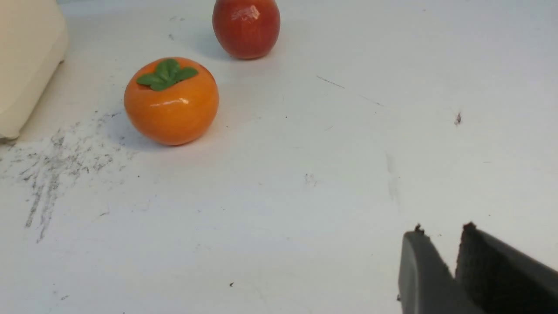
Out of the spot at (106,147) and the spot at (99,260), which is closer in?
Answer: spot at (99,260)
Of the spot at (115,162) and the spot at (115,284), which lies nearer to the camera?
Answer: spot at (115,284)
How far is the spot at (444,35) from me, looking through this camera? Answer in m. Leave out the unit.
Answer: 0.487
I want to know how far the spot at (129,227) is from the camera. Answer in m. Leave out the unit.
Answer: 0.301
